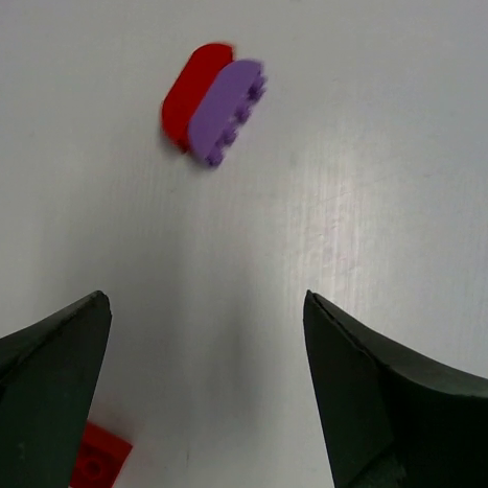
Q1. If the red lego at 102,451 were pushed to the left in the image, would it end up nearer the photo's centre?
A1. no

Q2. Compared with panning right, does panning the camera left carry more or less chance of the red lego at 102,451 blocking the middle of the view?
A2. more

